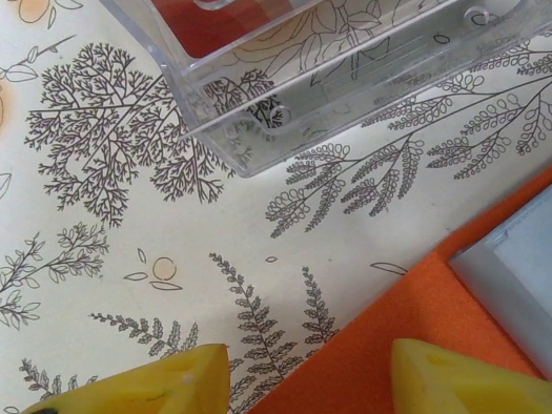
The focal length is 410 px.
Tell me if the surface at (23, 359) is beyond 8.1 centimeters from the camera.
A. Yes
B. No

A.

